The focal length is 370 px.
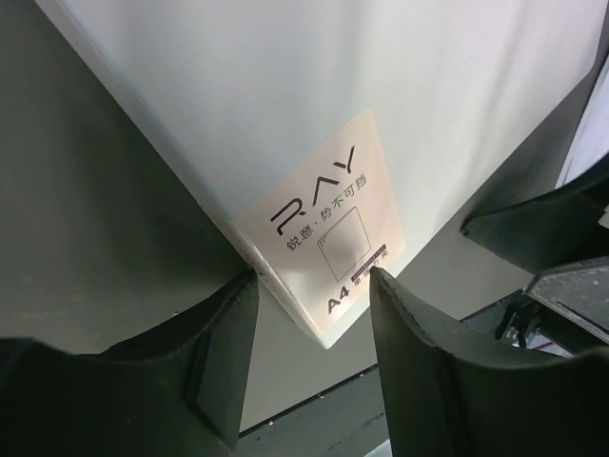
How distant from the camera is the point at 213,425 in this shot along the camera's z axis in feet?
0.282

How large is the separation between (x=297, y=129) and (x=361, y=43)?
0.117 ft

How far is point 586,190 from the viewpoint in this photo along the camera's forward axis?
22.7 centimetres

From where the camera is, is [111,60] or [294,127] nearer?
[111,60]

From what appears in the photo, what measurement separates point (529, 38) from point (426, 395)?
0.610 ft

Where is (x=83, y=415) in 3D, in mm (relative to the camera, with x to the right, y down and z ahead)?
(-27, 23, 44)

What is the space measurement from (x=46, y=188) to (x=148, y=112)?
0.108 ft

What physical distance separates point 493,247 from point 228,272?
0.592 ft

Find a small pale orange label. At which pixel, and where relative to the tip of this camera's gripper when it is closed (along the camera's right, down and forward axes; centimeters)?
[328,238], offset (0.6, -1.6, -0.7)

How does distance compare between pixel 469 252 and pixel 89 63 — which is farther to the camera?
pixel 469 252

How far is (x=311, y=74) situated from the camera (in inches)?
4.43

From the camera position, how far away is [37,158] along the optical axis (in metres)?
0.088

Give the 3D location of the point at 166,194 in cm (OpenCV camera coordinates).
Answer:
(-4.3, -1.0, 11.2)

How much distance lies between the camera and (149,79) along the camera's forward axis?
8.5 centimetres

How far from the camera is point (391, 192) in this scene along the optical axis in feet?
0.539

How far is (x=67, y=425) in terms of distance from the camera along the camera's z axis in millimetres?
42

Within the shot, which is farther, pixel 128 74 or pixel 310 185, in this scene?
pixel 310 185

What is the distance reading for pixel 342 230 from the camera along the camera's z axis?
0.147 metres
